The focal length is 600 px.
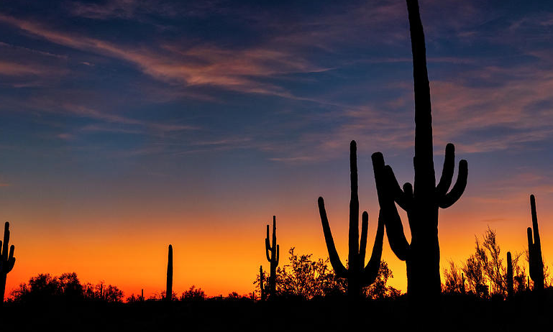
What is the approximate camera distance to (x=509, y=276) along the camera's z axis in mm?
36751

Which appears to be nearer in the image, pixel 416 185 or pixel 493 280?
pixel 416 185

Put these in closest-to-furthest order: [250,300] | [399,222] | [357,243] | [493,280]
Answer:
[399,222] → [357,243] → [250,300] → [493,280]

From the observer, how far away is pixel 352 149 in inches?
776

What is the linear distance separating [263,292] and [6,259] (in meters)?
15.5

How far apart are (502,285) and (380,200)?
29358 mm

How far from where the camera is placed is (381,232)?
53.8 ft

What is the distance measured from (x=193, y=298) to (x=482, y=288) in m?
16.5

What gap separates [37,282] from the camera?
43060mm

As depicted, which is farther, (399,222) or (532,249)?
(532,249)

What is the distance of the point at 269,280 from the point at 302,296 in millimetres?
15231

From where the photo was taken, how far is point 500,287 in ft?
123

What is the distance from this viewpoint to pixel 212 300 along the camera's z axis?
2570 centimetres

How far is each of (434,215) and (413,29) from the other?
4.09 metres

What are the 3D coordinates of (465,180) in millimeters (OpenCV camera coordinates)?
(3977, 310, 12565)

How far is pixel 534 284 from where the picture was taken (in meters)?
29.2

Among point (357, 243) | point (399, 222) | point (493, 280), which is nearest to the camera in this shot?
point (399, 222)

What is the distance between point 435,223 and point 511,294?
740 inches

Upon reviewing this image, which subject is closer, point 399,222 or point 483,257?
point 399,222

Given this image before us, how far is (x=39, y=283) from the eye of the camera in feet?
140

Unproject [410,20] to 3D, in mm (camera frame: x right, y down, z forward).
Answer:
(2960, -3204, 13091)

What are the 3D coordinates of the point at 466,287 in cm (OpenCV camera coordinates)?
(1064, 683, 3358)

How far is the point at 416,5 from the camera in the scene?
13086 mm
